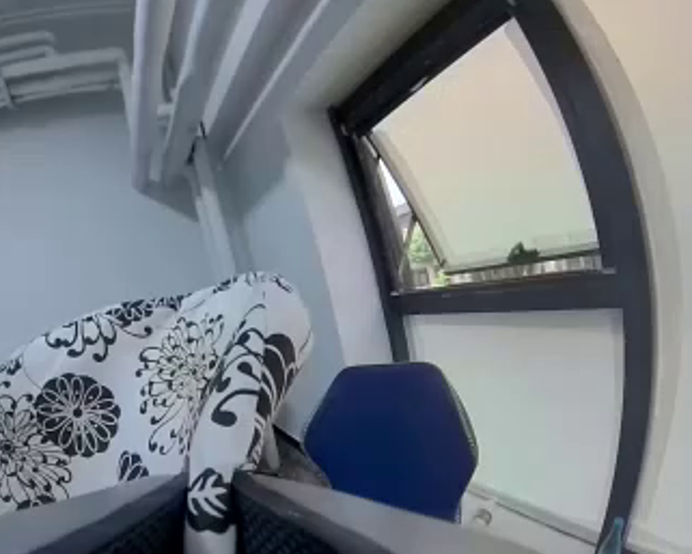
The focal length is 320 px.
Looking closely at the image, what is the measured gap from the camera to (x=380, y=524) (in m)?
0.07

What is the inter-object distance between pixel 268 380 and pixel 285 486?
0.04 m

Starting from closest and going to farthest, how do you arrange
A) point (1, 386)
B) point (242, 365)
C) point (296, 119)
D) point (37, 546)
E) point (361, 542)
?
point (37, 546)
point (361, 542)
point (242, 365)
point (1, 386)
point (296, 119)

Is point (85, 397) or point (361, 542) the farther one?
point (85, 397)

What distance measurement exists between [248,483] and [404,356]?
1278mm

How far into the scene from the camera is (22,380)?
0.17 meters

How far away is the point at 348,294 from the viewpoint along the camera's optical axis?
126.4 cm

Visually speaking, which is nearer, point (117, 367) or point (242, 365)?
point (242, 365)

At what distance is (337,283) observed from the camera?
49.06 inches

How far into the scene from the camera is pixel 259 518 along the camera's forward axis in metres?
0.07

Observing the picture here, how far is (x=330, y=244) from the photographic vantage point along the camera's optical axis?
1251 millimetres

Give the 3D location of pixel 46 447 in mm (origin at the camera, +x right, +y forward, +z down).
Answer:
(-232, 166, 142)

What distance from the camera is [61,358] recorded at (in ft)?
0.64

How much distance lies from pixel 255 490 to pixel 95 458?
0.21 metres

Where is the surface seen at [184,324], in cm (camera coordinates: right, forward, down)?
(-13.7, 25.4, 4.1)

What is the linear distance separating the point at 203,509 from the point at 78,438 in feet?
0.68

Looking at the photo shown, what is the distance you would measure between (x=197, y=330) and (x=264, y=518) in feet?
0.67

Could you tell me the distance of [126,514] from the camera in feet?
0.18

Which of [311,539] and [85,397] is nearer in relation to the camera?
[311,539]

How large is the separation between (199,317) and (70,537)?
225 millimetres

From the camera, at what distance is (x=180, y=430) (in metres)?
0.21

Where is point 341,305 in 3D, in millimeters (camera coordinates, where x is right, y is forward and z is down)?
(-14, 1246, 104)

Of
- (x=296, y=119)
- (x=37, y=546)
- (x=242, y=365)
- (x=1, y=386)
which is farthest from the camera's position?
(x=296, y=119)
